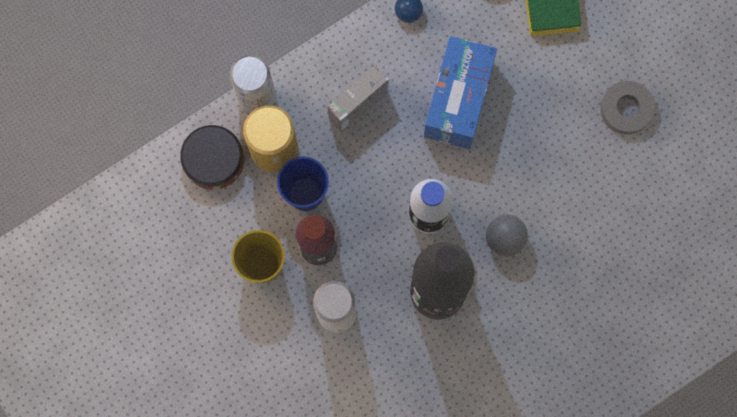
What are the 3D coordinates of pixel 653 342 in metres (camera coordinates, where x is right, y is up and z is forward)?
(0.383, -0.181, 2.083)

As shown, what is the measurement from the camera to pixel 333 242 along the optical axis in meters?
2.010

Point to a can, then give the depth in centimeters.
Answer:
[335, 307], 196.0 centimeters

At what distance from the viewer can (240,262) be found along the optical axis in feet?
6.767

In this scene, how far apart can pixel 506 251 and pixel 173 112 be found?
3.866 feet

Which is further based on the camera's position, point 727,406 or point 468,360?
point 727,406

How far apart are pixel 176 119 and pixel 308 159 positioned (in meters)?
1.065

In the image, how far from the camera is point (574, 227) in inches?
83.15

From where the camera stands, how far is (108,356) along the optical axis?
2085mm

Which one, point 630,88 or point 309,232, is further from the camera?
point 630,88

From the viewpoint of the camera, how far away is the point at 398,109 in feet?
7.033

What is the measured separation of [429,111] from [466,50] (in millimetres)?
98

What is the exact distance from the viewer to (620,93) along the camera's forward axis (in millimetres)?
2126

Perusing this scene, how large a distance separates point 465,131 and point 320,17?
109.5 cm

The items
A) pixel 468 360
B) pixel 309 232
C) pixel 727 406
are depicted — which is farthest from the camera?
pixel 727 406

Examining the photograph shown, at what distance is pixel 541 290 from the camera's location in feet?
6.879

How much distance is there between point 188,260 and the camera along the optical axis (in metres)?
2.108

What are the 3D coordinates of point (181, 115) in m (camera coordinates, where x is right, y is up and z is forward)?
(-0.370, 0.185, 3.063)
